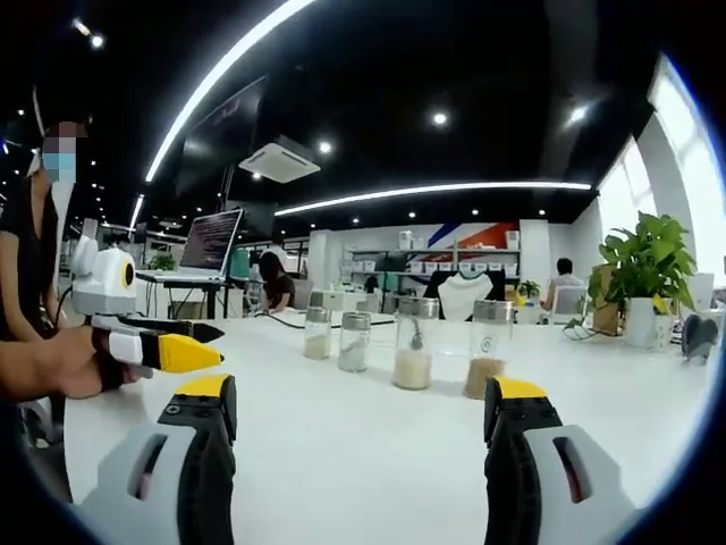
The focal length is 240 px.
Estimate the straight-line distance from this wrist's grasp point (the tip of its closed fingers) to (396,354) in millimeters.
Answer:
181

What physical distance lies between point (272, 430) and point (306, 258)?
5.874 metres

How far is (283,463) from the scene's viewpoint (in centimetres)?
12.1

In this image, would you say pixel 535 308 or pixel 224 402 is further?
pixel 535 308

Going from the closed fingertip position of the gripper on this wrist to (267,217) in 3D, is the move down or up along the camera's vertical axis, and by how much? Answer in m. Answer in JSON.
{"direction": "up", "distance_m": 0.550}

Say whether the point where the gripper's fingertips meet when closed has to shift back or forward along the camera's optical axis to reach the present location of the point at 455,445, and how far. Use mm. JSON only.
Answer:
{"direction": "forward", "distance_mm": 22}

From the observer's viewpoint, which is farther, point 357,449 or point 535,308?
point 535,308

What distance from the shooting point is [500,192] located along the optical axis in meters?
3.968

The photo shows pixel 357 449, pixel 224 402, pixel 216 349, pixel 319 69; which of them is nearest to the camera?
pixel 224 402

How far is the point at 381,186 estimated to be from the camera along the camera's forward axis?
441.8 cm

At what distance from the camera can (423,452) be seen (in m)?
0.145

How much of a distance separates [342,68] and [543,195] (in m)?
4.295

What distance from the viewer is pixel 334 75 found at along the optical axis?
5.997 feet

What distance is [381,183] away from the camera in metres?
4.274

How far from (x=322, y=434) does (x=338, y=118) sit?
315.3cm

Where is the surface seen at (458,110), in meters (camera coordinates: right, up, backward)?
(1.139, 1.881, -2.152)

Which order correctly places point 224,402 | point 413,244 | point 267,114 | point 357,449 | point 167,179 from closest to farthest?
point 224,402
point 357,449
point 267,114
point 167,179
point 413,244

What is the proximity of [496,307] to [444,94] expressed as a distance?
2.700m

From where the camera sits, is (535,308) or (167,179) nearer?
(535,308)

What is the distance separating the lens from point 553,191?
10.934ft

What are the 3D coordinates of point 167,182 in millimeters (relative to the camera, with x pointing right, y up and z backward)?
(-4048, 1885, -3519)

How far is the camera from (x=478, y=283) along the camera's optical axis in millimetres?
1085

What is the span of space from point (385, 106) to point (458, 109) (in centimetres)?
86.7

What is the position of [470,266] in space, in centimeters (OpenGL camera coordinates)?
(228.5, 12.8, -465.2)

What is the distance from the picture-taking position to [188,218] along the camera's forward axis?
455.3 centimetres

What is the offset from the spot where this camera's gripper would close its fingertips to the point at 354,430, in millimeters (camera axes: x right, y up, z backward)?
(-17, -85, -51)

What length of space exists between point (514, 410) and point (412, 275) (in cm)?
535.9
